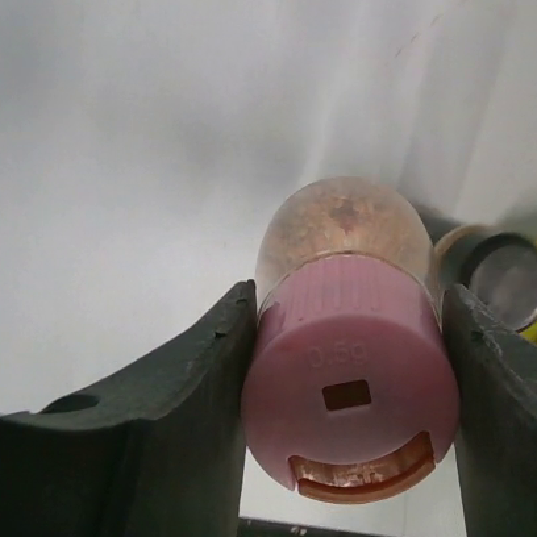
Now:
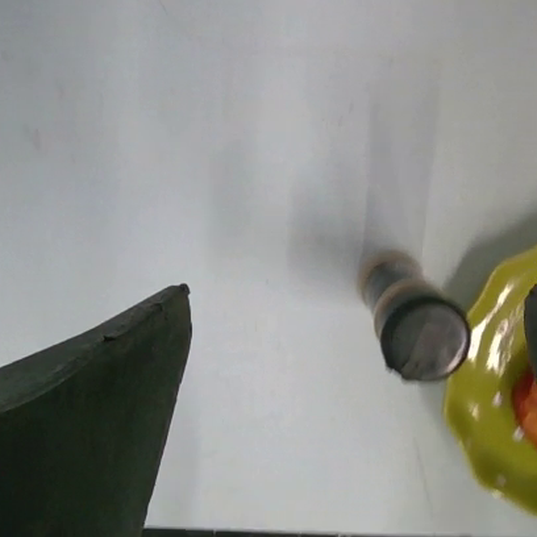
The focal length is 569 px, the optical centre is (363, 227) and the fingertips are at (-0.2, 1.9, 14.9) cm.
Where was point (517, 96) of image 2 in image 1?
out of view
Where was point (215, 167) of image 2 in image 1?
[254, 64]
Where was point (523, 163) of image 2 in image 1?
out of view
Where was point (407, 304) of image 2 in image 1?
[494, 240]
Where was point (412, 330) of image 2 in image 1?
[493, 272]
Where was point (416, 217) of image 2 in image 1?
[455, 174]
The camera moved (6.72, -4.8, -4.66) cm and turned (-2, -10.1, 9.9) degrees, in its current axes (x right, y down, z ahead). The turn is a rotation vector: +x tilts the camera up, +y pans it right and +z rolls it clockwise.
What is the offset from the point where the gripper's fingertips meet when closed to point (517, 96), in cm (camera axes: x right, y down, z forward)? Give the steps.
Match in image 1: out of view, so can't triangulate
Depth by eye ≈ 34.5 cm
Right of the camera = (x - centre x) × depth / focal length = (517 - 363) × 34.5 / 569 = 9.3 cm
Down from the camera = (y - centre y) × depth / focal length = (96 - 227) × 34.5 / 569 = -7.9 cm
Offset = (right, down, depth) - fingertips = (9.3, -7.9, 34.5) - (-0.2, 1.9, 14.9) = (9.5, -9.8, 19.6) cm
Between the fingers? no
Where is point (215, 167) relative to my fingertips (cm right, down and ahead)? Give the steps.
Match in image 1: (254, 64)
Lens distortion: small
Corrected for the turn = (254, 64) rotated by (2, 10.1, -9.9) degrees = (327, 59)
Parallax in x = 327 - 215 = 112 px
Pixels from centre = 327 - 363 = -36 px
Depth = (focal length × move right - pixels from centre × move ahead) / parallax = (569 × 6.72 - (-36) × (-4.66)) / 112 = (3823.68 - 167.76) / 112 = 3655.92 / 112 = 32.6 cm
Right of the camera = (x - centre x) × depth / focal length = (215 - 363) × 32.6 / 569 = -8.5 cm
Down from the camera = (y - centre y) × depth / focal length = (167 - 227) × 32.6 / 569 = -3.4 cm
Offset = (right, down, depth) - fingertips = (-8.5, -3.4, 32.6) - (-0.2, 1.9, 14.9) = (-8.3, -5.3, 17.7) cm
Between the fingers? no
